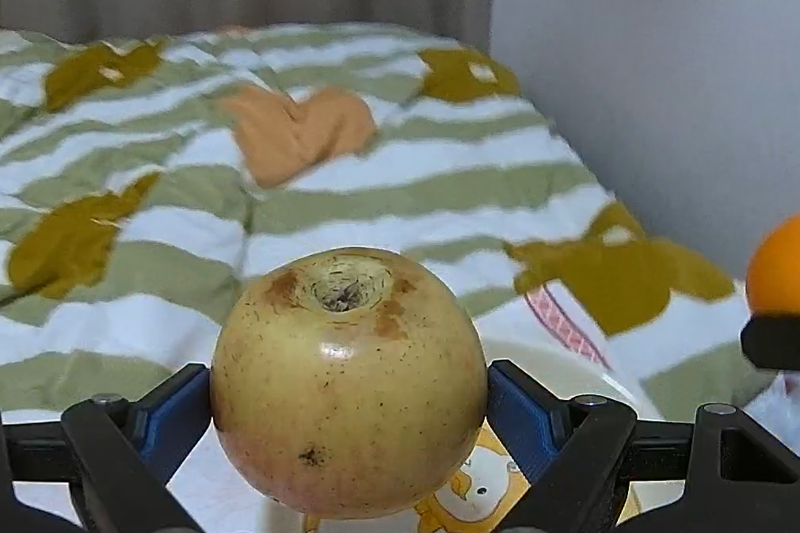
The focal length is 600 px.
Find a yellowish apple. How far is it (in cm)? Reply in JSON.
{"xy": [347, 385], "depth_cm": 11.8}
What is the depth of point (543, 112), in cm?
113.0
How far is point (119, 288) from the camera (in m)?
0.537
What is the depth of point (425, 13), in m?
1.357
